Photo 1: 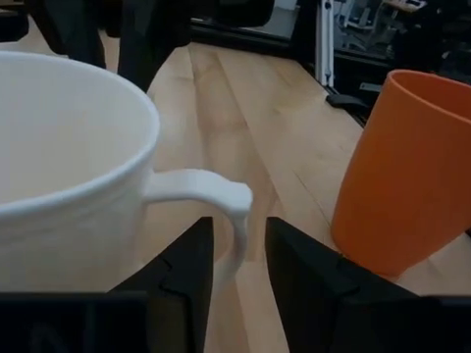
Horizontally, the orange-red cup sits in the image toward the right.
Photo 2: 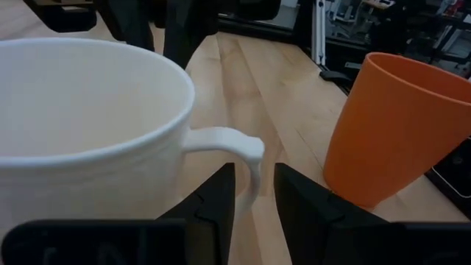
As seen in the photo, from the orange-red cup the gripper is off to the left.
